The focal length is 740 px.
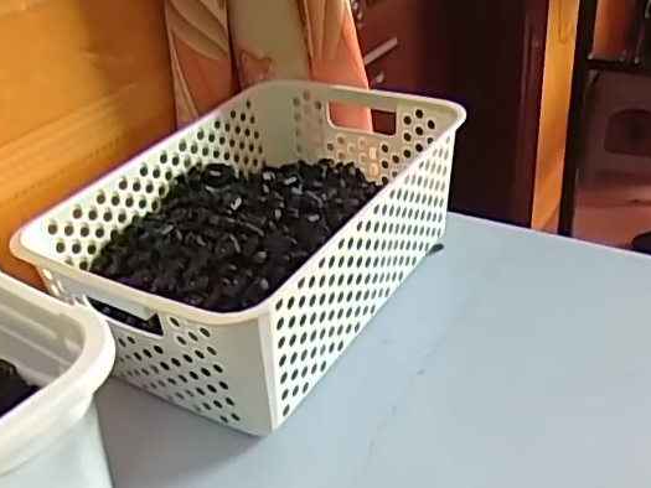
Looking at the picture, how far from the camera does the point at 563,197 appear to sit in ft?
6.09

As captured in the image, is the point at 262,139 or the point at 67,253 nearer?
the point at 67,253

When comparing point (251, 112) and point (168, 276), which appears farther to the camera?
point (251, 112)

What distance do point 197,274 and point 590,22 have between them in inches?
46.84

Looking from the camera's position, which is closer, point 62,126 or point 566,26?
point 62,126

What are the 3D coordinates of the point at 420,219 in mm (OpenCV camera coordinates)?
(73, -19, 568)

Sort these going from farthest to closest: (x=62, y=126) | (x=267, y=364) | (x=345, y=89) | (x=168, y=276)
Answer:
(x=345, y=89) → (x=62, y=126) → (x=168, y=276) → (x=267, y=364)

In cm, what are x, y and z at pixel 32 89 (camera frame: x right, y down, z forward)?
(-20.9, -11.0, 52.8)

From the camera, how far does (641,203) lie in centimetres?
185.8

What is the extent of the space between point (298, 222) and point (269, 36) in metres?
0.21

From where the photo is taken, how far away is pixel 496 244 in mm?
624

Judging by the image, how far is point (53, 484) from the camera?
0.38 metres

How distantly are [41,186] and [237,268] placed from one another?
18.6 cm

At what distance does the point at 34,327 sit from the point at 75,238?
0.11m

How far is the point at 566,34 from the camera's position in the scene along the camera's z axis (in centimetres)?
157.2

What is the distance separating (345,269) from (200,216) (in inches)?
4.87

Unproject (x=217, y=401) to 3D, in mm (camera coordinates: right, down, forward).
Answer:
(-67, 98, 459)

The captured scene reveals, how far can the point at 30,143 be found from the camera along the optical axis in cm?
53.8

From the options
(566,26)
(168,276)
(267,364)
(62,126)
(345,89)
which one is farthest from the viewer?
(566,26)

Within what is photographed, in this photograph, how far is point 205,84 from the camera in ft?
2.06

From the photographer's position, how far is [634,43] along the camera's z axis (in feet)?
4.76

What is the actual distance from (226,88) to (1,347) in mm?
289

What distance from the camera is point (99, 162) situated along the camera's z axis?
0.59m
